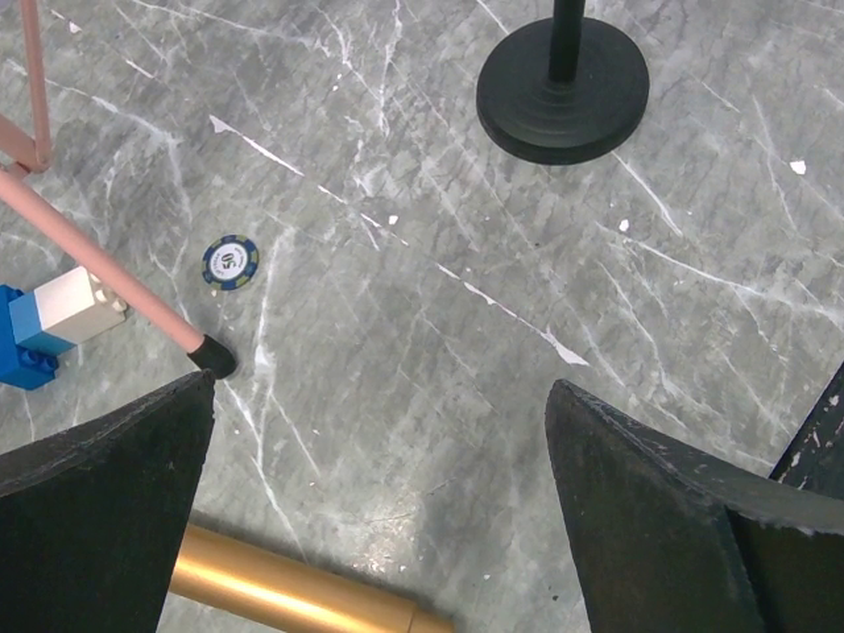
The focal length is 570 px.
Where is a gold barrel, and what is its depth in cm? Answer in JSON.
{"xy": [234, 576], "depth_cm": 28.7}
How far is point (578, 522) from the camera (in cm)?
12.1
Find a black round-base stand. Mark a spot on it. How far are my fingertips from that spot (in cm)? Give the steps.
Where the fingertips would meet: at (378, 387), depth ≈ 14.9 cm
Black round-base stand: at (565, 71), depth ≈ 35.4 cm
Forward = object depth − fingertip depth = 35.4 − 14.9 = 20.5 cm
Right of the fingertips ≈ 10.8 cm
Down from the fingertips ≈ -17.2 cm
Total distance = √(forward² + right² + down²) = √(20.5² + 10.8² + (-17.2)²) = 28.9 cm
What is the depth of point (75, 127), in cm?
45.2
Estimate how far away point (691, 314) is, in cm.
31.7
